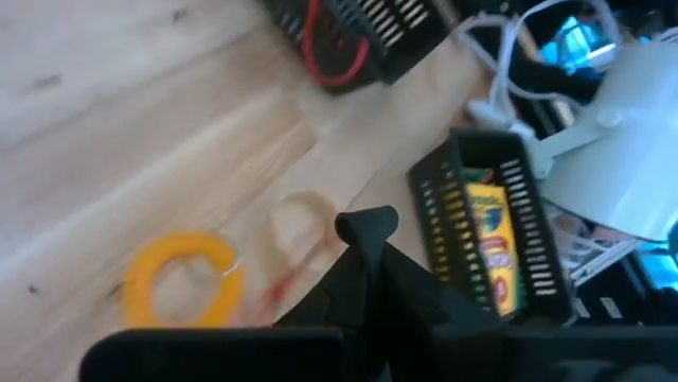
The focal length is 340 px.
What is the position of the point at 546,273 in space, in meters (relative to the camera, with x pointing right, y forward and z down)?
(0.169, 0.280, 0.065)

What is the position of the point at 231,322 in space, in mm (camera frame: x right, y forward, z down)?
(-52, 161, 60)

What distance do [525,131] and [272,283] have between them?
270mm

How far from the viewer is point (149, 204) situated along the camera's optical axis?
0.154 metres

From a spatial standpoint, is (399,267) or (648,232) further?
(648,232)

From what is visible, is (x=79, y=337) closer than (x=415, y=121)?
Yes

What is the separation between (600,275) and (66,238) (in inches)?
24.85

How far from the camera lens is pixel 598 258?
0.406m

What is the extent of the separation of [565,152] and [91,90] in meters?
0.356

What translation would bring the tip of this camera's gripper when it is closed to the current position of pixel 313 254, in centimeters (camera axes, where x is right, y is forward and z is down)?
(-2.7, 9.1, 1.6)

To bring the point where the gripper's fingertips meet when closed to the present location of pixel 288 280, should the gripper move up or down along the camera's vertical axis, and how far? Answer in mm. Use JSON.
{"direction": "down", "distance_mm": 28}

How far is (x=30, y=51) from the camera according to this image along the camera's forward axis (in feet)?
0.463

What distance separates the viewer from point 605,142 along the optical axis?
0.940 ft

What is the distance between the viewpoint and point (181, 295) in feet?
0.500

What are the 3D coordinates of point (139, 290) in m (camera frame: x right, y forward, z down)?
(-0.084, 0.141, 0.040)

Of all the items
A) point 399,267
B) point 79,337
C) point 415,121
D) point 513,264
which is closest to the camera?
point 399,267

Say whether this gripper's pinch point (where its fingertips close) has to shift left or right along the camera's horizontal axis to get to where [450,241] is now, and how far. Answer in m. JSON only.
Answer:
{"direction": "right", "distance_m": 0.066}

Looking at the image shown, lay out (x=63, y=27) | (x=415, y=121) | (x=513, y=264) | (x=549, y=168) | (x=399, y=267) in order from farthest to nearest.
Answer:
(x=549, y=168) → (x=415, y=121) → (x=513, y=264) → (x=63, y=27) → (x=399, y=267)

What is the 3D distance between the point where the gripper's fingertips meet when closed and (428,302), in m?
0.043

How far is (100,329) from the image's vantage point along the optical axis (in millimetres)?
132

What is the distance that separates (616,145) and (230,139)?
304mm

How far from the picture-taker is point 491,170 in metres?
0.300

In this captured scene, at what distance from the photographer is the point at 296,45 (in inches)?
8.82

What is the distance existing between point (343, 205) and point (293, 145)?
50 mm

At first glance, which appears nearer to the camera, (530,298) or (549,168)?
(530,298)

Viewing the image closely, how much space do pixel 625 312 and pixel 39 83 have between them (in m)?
0.712

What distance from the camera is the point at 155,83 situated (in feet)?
0.554
